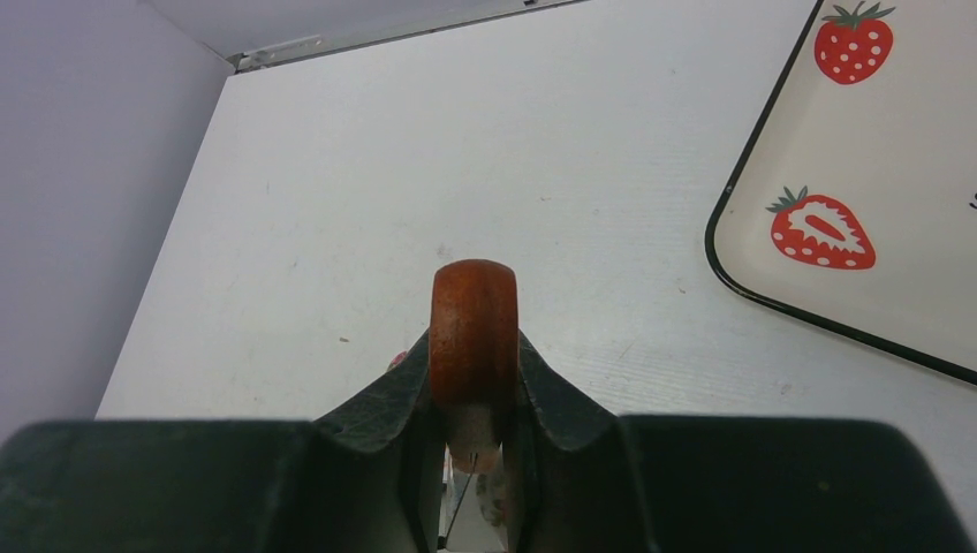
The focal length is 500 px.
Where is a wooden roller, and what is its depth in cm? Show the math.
Location: (472, 334)
Edges: (430, 366), (517, 366)
Apparent size = 517 − 430 = 87 px
Physical size ≈ 1.5 cm
Depth = focal length × physical size ÷ apparent size = 500 × 1.5 ÷ 87 = 8.6 cm
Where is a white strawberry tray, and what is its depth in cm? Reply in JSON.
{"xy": [842, 233], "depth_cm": 30.8}
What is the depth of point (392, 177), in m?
0.52
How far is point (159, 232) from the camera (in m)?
0.74
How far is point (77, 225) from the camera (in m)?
0.65
